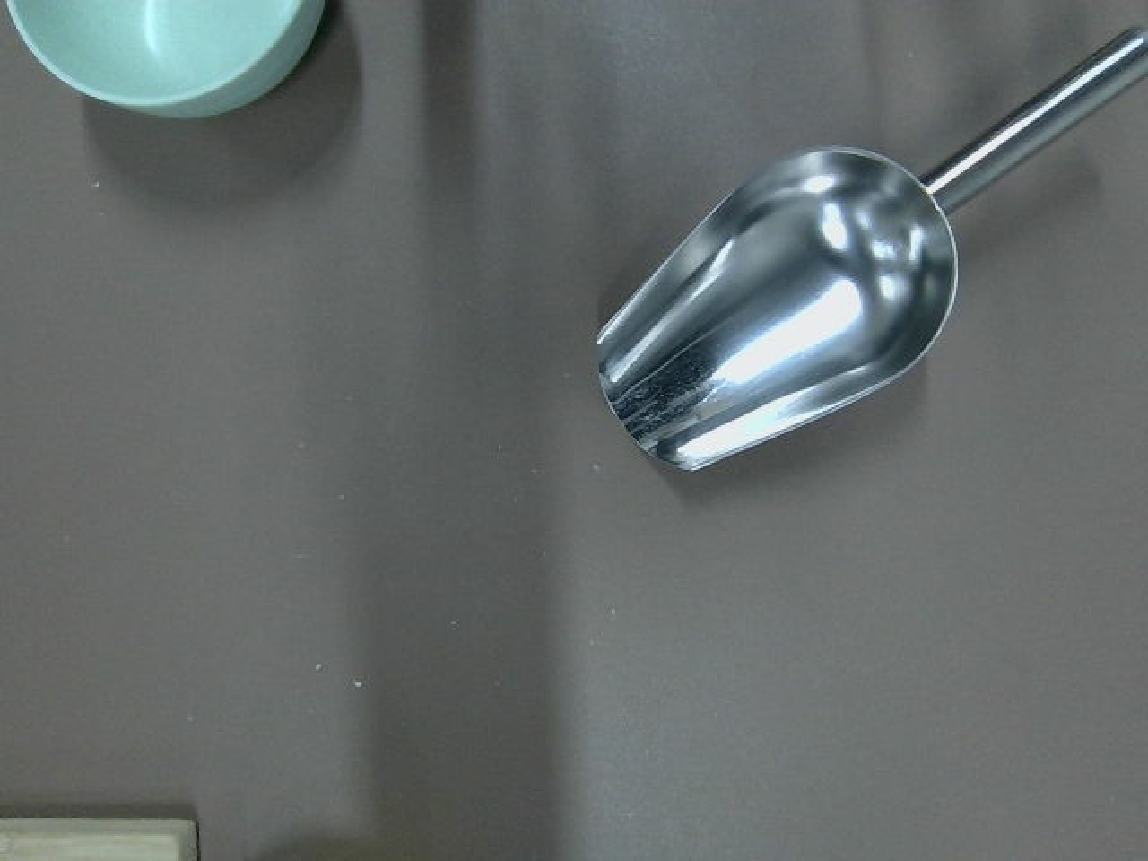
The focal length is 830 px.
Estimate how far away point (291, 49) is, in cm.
34.7
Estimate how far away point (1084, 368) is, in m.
0.345
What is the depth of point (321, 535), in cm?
37.0
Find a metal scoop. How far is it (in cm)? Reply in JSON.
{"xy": [811, 287], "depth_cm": 33.9}
